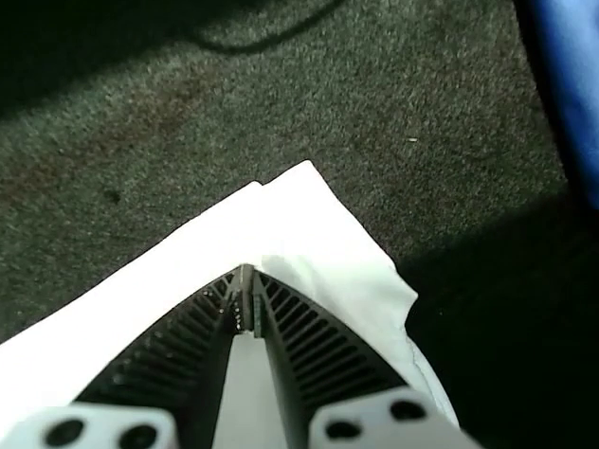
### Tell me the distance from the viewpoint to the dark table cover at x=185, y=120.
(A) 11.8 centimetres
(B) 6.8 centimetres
A

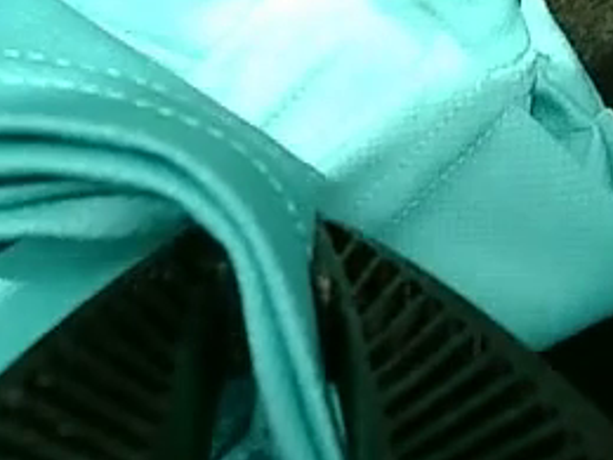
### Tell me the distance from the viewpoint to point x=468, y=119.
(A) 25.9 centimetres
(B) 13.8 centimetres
B

